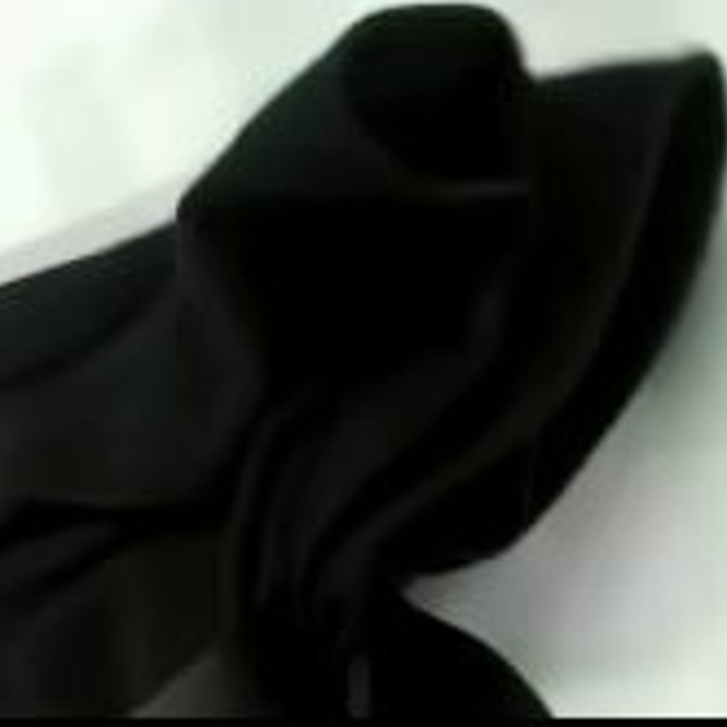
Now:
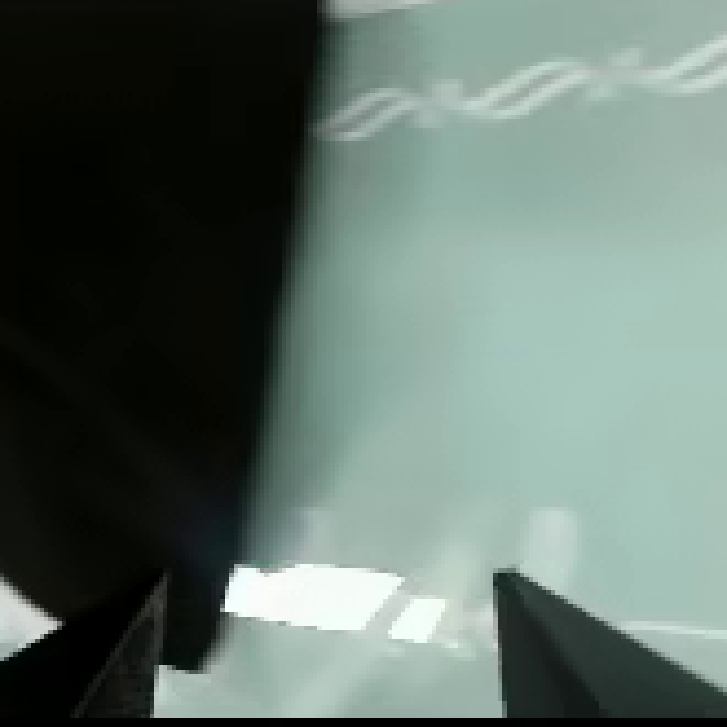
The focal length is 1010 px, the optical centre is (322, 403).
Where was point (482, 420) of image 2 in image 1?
out of view
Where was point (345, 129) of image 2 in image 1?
out of view
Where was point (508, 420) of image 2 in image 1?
out of view
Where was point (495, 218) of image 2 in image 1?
out of view
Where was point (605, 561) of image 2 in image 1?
out of view
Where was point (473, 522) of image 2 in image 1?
out of view
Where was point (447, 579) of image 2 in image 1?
out of view
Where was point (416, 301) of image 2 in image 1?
out of view
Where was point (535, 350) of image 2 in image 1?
out of view
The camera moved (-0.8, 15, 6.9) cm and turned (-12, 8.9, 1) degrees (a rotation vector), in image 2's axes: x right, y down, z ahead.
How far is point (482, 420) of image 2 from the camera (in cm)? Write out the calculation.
Same point in image 1: out of view, so can't triangulate
Estimated depth ≈ 22.5 cm
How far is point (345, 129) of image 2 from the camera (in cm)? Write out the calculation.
Same point in image 1: out of view, so can't triangulate
Estimated depth ≈ 21.0 cm
